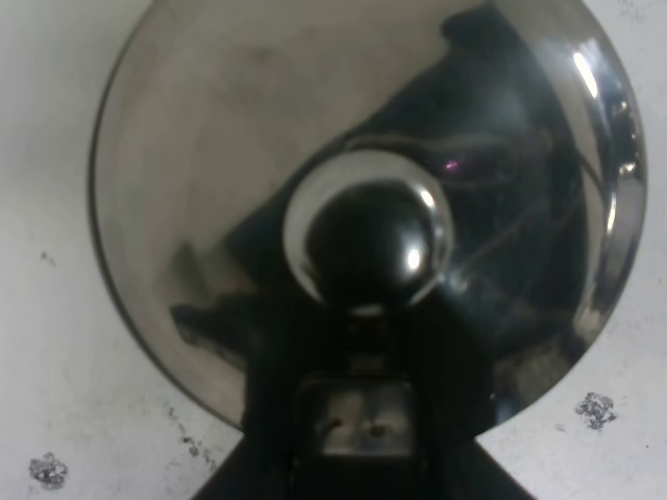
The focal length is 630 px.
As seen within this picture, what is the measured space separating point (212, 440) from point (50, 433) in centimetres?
4.8

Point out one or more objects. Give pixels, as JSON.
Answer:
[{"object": "round lid knob", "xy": [367, 243]}]

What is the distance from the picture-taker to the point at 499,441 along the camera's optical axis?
0.590 feet

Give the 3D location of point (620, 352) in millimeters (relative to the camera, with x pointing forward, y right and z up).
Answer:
(176, 78, -27)

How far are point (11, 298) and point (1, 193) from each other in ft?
0.099

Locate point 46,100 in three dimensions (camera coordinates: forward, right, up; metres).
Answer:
(0.177, -0.081, 0.043)

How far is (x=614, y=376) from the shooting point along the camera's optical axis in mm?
176

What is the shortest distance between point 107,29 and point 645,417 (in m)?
0.182

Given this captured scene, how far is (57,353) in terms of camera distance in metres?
0.185

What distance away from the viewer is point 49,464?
18.8 cm

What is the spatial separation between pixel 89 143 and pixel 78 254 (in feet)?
0.104

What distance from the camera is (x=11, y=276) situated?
18.3cm

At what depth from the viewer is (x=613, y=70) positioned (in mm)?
163

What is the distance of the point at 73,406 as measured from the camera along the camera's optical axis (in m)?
0.186

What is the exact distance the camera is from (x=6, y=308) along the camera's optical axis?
18.4cm
